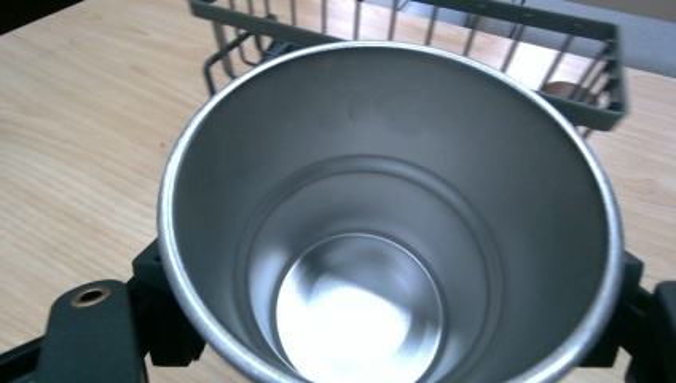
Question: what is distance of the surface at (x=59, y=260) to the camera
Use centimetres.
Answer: 20.6 cm

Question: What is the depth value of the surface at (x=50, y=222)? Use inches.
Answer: 8.7 in

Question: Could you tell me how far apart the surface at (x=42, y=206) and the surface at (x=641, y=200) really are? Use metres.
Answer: 0.415 m

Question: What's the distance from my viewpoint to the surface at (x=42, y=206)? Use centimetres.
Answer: 23.0 cm

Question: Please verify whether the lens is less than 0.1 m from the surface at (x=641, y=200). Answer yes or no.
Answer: no

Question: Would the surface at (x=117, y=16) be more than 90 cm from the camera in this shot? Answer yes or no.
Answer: no

